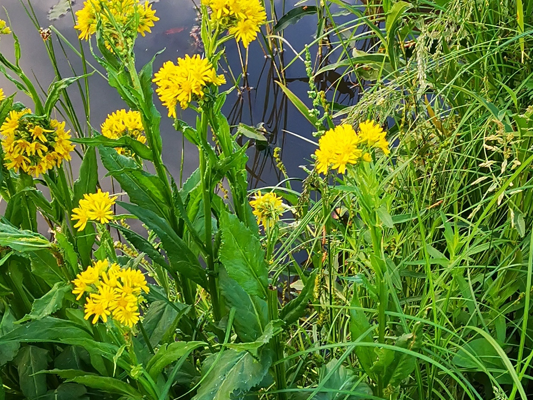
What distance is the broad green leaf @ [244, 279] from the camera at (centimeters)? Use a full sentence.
The distance from the camera to the broad green leaf @ [244, 279] is 68.0cm.
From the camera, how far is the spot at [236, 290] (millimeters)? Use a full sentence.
Along the camera's viewing axis, the spot at [236, 290] is 684mm out.
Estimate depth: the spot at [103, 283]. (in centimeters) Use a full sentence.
In this image, the depth of the spot at [103, 283] is roughly 61.4cm.
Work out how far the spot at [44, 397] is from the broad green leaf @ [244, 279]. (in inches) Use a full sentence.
The vector from the spot at [44, 397] to the broad green leaf @ [244, 279] has a length of 5.4in.
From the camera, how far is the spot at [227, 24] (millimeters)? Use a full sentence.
The spot at [227, 24] is at a depth of 698mm.
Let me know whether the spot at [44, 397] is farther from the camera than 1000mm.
No
